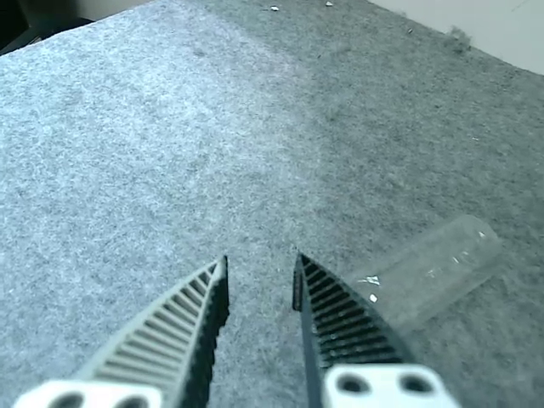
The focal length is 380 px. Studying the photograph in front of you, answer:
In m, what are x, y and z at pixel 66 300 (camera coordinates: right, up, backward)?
(-0.117, -0.055, -0.220)

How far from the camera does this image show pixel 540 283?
24.2 cm

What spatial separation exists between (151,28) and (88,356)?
13.09 inches

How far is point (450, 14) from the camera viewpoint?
421 mm

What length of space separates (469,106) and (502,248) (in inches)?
5.96

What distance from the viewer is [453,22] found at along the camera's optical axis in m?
0.420

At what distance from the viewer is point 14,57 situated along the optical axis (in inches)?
14.41

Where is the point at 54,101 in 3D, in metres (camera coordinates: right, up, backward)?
(-0.183, 0.088, -0.326)

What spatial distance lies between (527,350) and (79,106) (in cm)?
36.2

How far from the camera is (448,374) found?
0.205 metres

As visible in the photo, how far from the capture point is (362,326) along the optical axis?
9.7 cm

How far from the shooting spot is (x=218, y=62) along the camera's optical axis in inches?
14.62

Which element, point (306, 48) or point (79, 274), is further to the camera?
point (306, 48)

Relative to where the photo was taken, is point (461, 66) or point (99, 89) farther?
point (461, 66)

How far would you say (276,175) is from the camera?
285 millimetres

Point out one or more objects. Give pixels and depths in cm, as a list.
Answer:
- bottle (433, 268): 24.4 cm

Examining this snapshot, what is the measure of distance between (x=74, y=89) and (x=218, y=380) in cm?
27.6

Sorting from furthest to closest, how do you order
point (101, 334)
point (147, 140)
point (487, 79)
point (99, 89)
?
point (487, 79) → point (99, 89) → point (147, 140) → point (101, 334)
